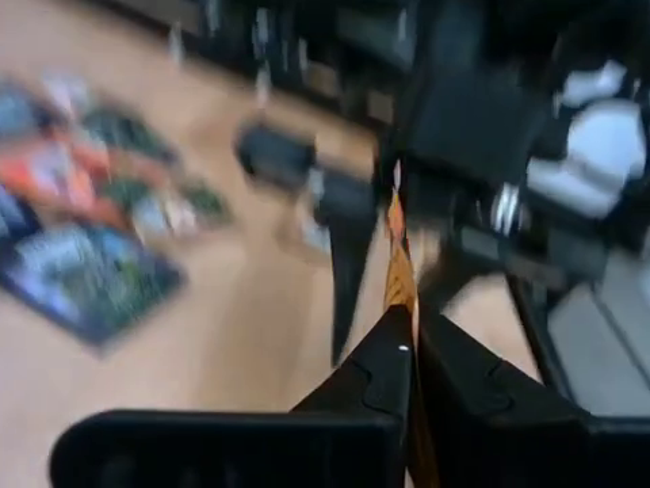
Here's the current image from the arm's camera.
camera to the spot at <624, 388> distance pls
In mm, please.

Somewhere near 1542 mm.

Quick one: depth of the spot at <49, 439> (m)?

I'd say 0.176 m.

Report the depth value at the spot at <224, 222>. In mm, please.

Looks like 322 mm.

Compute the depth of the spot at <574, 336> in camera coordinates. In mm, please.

The depth is 1697 mm.

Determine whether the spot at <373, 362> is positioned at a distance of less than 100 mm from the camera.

yep

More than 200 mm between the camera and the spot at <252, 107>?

yep

